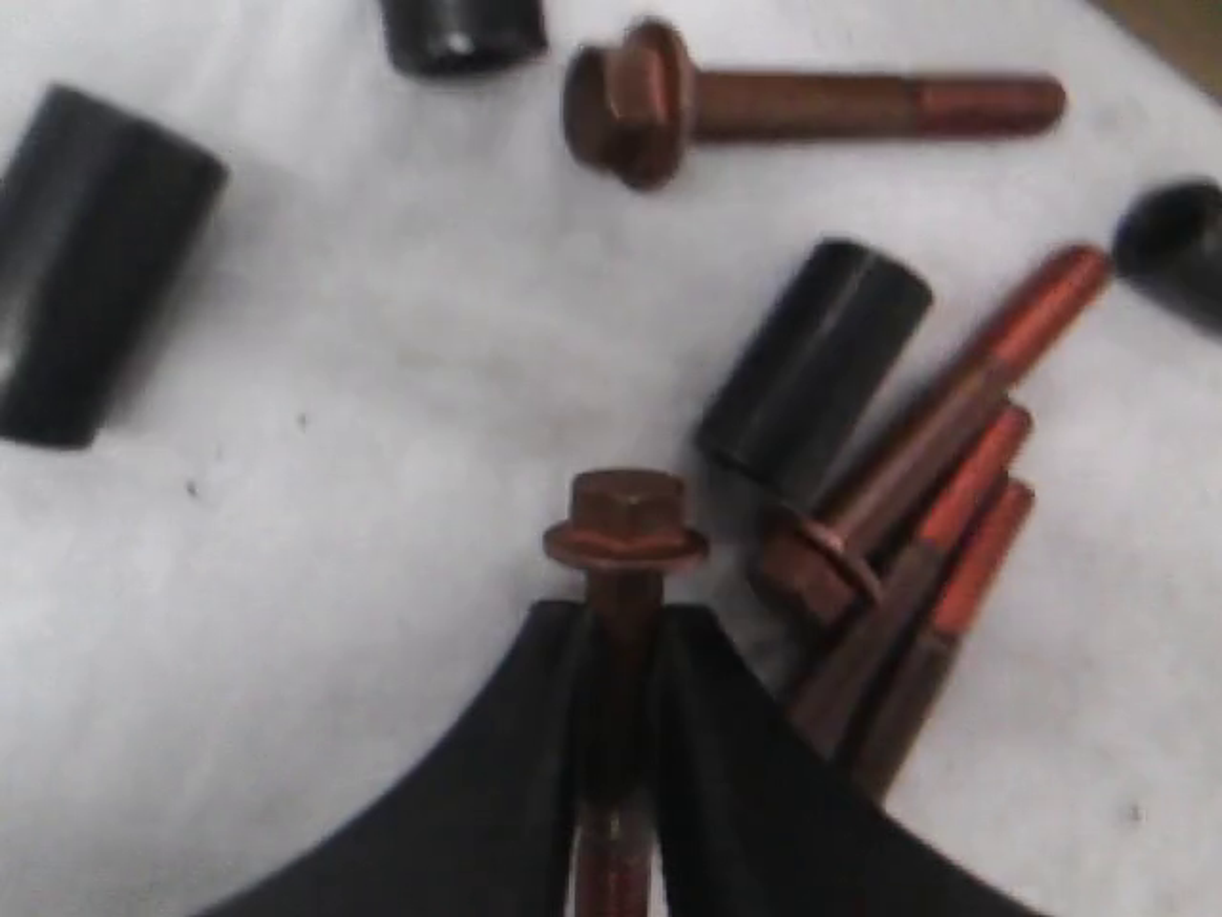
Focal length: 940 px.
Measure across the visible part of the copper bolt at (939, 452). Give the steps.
Actual span ~ 6.8 cm
Edge pixels: (785, 606), (1102, 291)
Apparent span = sqrt((1102 - 785)**2 + (606 - 291)**2) = 447 px
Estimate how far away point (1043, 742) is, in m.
0.165
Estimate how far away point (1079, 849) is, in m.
0.172
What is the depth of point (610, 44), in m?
0.105
